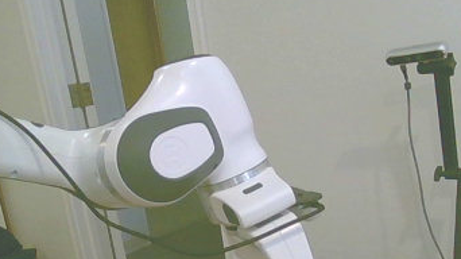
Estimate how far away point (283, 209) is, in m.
0.534
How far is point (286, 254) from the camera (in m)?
0.527
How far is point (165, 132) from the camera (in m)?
0.492
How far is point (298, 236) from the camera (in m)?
0.531
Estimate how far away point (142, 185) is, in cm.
49.1
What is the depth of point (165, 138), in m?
0.492
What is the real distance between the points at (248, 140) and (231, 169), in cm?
3.7
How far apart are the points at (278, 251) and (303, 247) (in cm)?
2.7
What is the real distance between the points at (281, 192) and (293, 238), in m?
0.048
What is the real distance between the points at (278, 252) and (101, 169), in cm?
19.1
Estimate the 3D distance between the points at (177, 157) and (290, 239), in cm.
13.7
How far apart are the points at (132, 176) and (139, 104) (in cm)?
8.1
